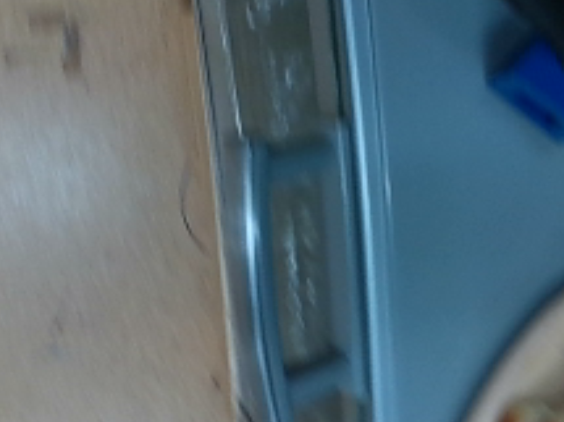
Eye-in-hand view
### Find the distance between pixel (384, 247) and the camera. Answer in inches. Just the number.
13.2

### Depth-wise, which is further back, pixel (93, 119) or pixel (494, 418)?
pixel (93, 119)

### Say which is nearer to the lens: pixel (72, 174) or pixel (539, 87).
pixel (539, 87)

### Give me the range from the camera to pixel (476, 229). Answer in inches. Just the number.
13.5

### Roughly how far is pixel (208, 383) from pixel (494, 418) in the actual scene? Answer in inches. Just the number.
11.7

